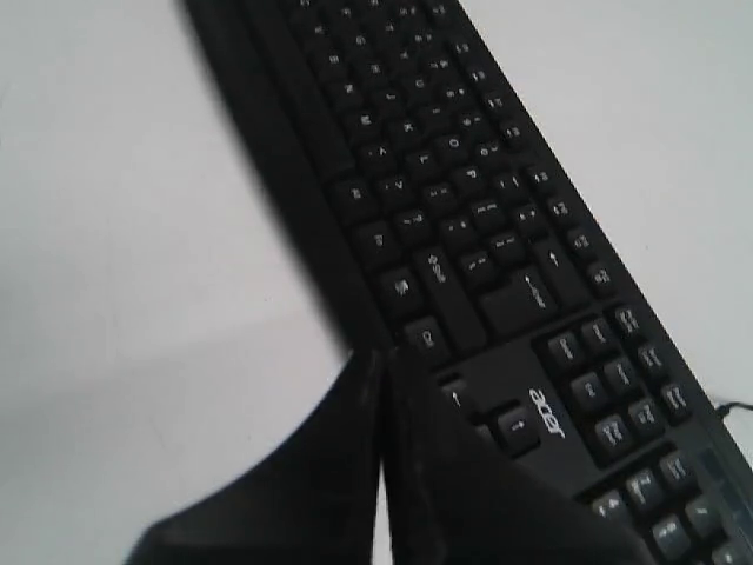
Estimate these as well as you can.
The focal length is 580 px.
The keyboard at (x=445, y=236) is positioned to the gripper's right.
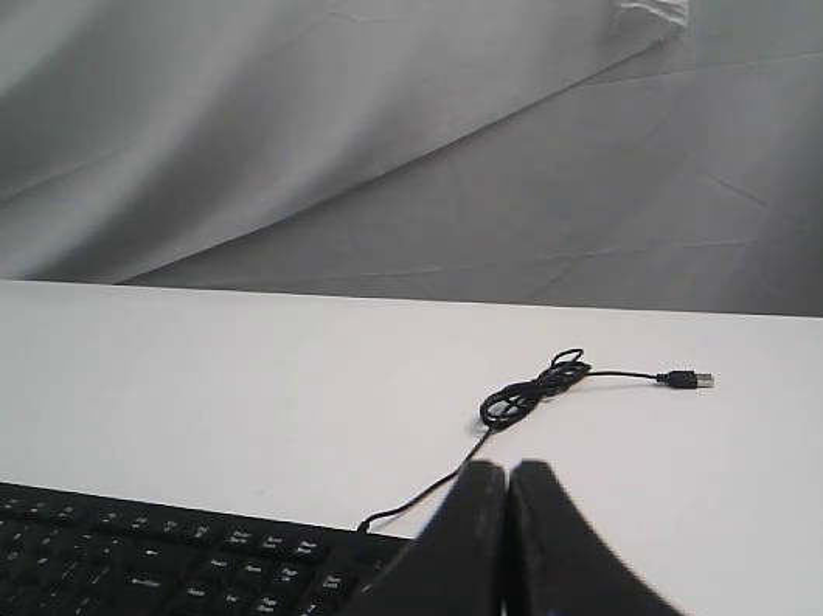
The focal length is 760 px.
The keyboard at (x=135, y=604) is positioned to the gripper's left.
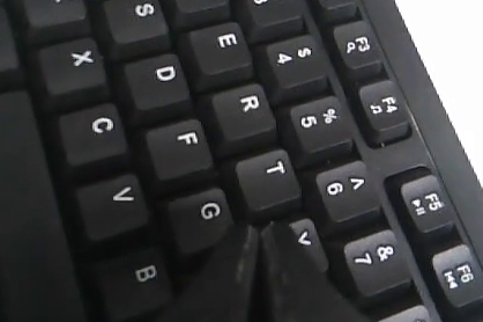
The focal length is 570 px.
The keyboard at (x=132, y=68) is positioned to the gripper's left.
